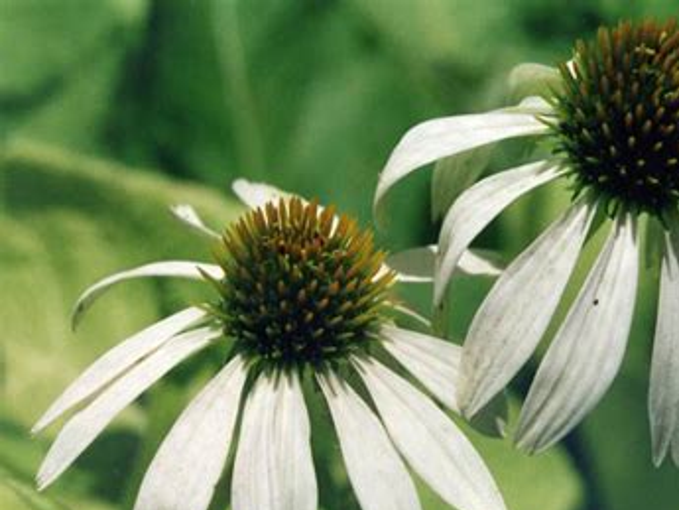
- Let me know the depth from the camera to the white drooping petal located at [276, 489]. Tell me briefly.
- 0.29 meters, roughly.
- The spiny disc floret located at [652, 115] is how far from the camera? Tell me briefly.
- Somewhere near 0.31 meters.
